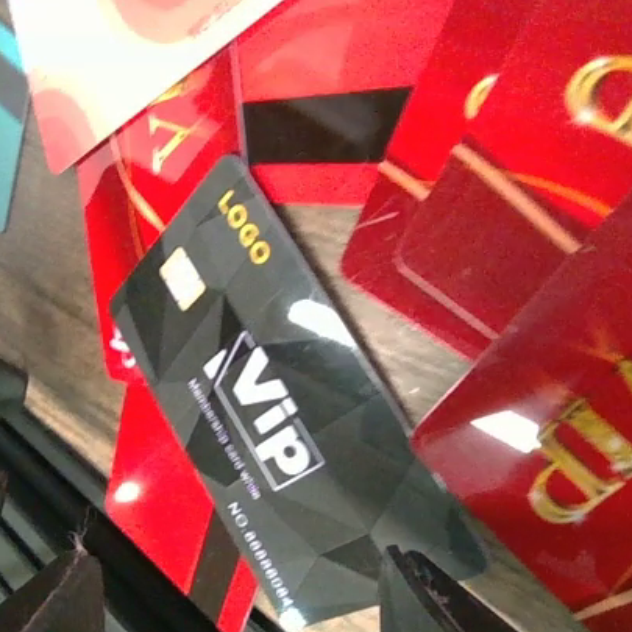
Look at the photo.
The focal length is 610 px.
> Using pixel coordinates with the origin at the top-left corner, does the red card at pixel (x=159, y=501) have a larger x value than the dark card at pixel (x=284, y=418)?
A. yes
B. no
B. no
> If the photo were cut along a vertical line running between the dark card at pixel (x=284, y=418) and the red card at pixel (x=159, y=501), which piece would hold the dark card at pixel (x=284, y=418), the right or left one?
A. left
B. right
B. right
